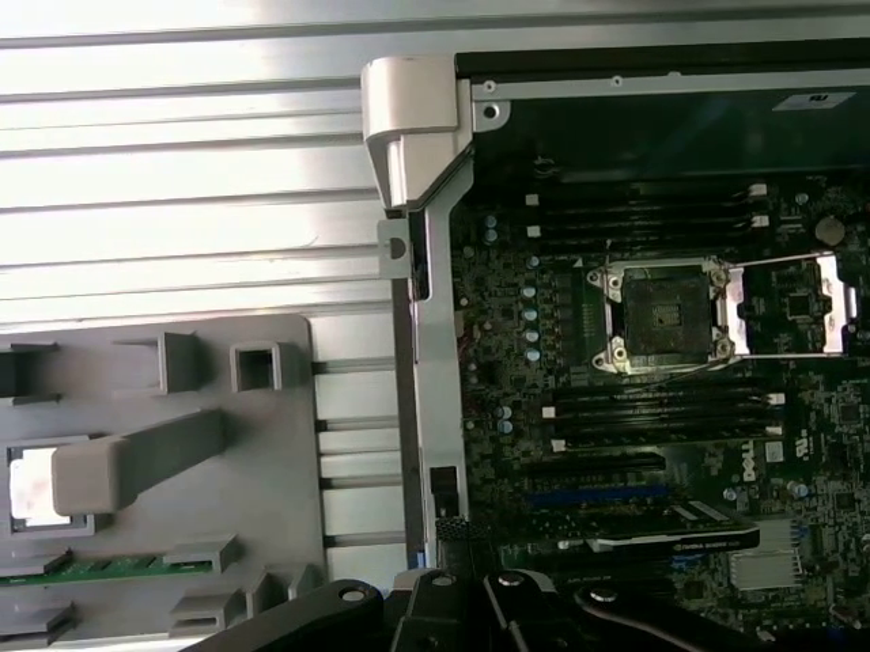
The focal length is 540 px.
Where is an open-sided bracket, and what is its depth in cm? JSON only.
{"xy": [394, 237], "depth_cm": 22.1}
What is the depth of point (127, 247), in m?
0.372
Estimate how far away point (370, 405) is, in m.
0.372
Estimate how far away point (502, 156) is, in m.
0.299
